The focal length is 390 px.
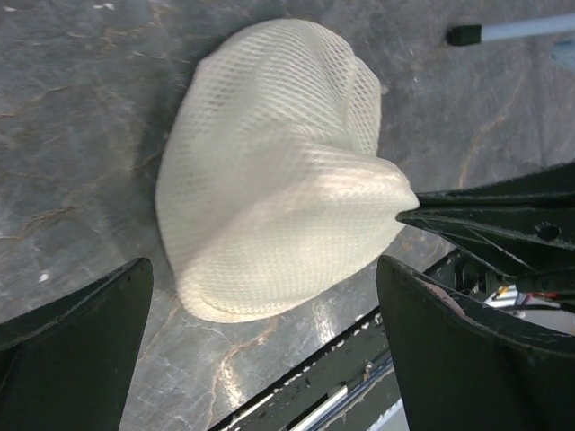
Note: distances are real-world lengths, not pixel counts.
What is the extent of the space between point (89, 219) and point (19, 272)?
0.04m

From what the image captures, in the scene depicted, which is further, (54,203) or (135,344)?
(54,203)

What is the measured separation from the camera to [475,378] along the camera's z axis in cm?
8.0

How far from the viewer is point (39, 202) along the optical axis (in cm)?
19.9

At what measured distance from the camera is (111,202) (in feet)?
0.72

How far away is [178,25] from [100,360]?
20.0cm

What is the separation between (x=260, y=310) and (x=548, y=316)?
0.57 metres

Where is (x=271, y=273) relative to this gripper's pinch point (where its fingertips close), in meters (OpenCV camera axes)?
(0.000, 0.016, 0.083)

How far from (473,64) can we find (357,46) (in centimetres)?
17.3

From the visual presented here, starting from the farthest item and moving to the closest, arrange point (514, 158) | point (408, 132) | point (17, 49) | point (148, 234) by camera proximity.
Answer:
point (514, 158) → point (408, 132) → point (148, 234) → point (17, 49)

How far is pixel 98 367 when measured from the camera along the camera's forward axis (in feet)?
0.32

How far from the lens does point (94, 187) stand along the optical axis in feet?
0.70

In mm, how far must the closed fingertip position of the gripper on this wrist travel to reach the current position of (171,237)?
74

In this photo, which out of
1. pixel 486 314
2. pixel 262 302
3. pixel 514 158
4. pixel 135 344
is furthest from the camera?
pixel 514 158

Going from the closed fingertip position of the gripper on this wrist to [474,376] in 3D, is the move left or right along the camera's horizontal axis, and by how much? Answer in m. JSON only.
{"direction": "right", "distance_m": 0.048}

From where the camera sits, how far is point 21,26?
183mm

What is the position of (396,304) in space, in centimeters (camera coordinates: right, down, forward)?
(3.5, 2.9, 12.6)

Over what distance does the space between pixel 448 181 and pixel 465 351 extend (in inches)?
14.47

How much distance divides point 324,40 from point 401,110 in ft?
0.45

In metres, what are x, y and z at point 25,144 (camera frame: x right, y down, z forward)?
(-0.134, -0.037, 0.191)

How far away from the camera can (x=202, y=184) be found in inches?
7.69

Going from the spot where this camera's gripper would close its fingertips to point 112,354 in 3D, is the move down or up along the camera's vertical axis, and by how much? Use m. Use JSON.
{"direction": "down", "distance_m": 0.020}

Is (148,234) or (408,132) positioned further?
(408,132)

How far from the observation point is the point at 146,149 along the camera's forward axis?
228mm

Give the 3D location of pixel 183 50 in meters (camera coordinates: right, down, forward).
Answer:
(-0.063, -0.100, 0.232)

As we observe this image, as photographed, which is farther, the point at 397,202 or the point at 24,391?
the point at 397,202

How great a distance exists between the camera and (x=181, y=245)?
19.8 cm
